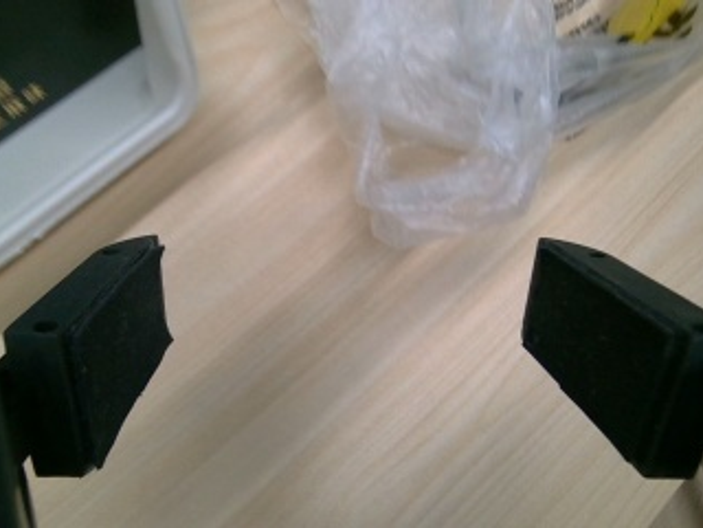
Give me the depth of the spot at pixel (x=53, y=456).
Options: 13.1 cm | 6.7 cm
6.7 cm
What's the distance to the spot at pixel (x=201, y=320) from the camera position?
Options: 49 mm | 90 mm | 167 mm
167 mm
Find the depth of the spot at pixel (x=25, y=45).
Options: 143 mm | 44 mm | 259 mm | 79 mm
143 mm
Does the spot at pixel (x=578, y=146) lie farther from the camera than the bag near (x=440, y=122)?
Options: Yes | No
Yes
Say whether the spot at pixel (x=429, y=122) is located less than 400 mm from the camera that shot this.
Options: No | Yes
Yes
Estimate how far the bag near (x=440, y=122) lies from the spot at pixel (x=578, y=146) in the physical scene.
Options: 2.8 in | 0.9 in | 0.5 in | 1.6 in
2.8 in
